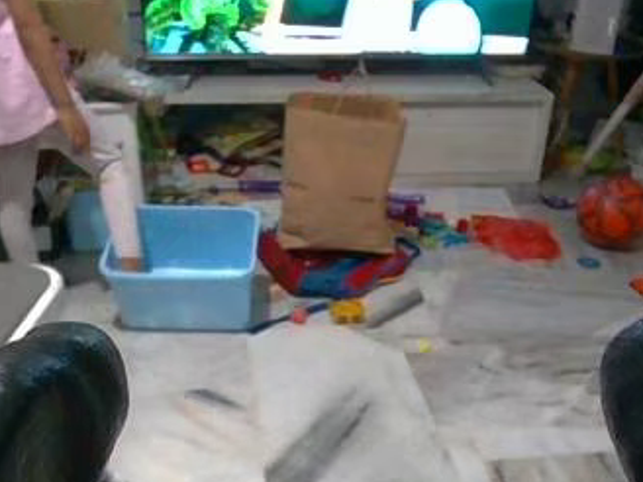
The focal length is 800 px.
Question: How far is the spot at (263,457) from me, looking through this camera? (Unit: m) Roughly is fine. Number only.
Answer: 1.3

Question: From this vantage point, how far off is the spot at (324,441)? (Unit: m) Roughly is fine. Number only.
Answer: 1.3

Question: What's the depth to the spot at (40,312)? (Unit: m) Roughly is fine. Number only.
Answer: 0.9

